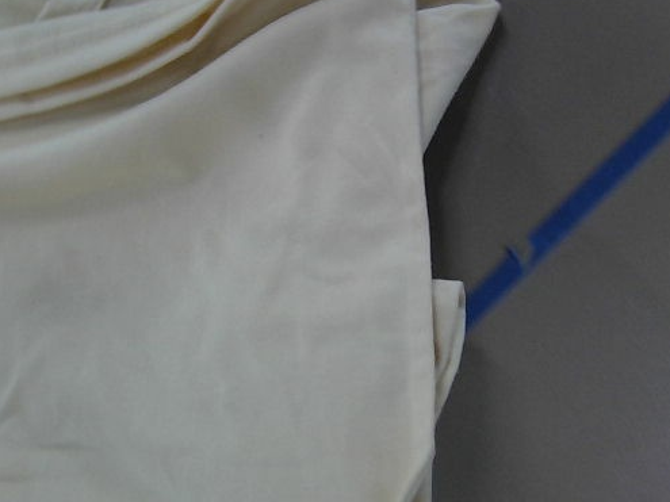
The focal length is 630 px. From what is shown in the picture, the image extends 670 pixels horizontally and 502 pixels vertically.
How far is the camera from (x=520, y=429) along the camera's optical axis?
245 mm

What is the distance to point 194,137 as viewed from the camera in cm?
25.6

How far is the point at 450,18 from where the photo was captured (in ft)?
0.810

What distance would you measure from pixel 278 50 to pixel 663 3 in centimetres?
15.0

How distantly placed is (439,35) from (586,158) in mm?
75

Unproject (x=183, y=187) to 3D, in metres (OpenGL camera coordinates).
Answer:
(-0.063, 0.026, -0.261)

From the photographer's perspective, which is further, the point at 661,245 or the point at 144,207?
the point at 144,207

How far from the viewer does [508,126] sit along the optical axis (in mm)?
246

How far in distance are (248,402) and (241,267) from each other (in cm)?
5.4

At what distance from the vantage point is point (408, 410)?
21.5 cm

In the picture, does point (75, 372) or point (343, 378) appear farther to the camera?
point (75, 372)

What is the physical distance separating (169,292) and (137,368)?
0.034 meters

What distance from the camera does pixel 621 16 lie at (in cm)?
24.3

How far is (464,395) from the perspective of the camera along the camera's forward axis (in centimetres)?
24.8

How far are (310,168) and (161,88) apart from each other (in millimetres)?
71

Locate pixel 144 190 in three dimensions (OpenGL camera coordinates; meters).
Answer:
(-0.079, 0.025, -0.262)

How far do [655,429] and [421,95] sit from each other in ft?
0.520

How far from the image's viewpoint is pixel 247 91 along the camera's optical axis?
253 mm

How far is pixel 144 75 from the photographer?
26.1cm

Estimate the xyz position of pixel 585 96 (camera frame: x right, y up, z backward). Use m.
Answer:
(0.097, 0.060, -0.244)
